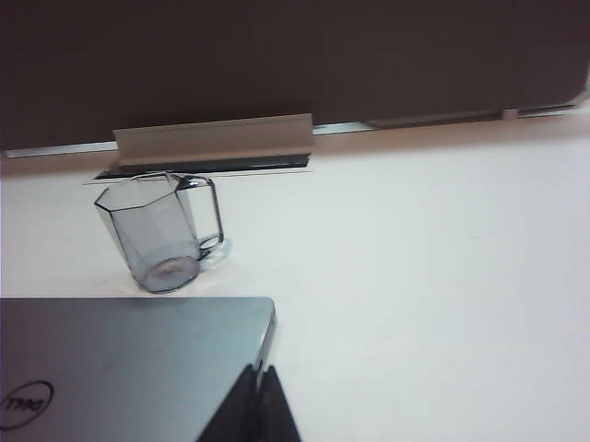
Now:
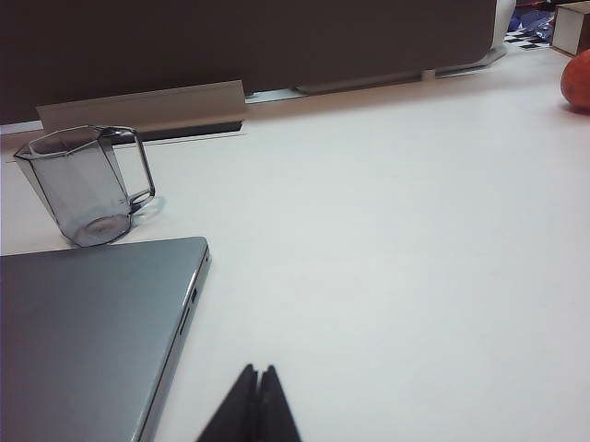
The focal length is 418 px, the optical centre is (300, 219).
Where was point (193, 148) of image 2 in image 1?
[259, 184]
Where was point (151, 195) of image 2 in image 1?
[220, 241]
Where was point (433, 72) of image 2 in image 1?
[515, 111]
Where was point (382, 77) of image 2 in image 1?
[458, 114]
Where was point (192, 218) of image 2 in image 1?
[258, 268]
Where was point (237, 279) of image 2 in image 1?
[304, 350]
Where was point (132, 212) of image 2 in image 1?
[200, 258]
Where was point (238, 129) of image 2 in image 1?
[305, 164]
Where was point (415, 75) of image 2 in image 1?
[494, 112]
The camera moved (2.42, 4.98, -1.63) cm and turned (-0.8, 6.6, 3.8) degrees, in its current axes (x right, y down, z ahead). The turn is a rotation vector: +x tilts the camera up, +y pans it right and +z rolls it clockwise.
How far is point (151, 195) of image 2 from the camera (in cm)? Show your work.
In image 1: (220, 241)
Lens distortion: small
With the camera's turn undone = (220, 241) rotated by (0.8, -6.6, -3.8) degrees = (170, 243)
Parallax in y = 243 − 195 = 48 px
Pixels from centre = 243 − 219 = 24 px
Depth = (focal length × move down − pixels from centre × move ahead) ÷ parallax = (418 × 4.98 − 24 × (-1.63)) ÷ 48 = (2081.64 − (-39.12)) ÷ 48 = 2120.76 ÷ 48 = 44.2 cm
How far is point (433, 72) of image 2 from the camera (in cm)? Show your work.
In image 1: (515, 111)
Lens distortion: small
With the camera's turn undone = (515, 111) rotated by (0.8, -6.6, -3.8) degrees = (451, 98)
Parallax in y = 98 − 72 = 26 px
Pixels from centre = 98 − 219 = -121 px
Depth = (focal length × move down − pixels from centre × move ahead) ÷ parallax = (418 × 4.98 − (-121) × (-1.63)) ÷ 26 = (2081.64 − 197.23) ÷ 26 = 1884.41 ÷ 26 = 72.5 cm
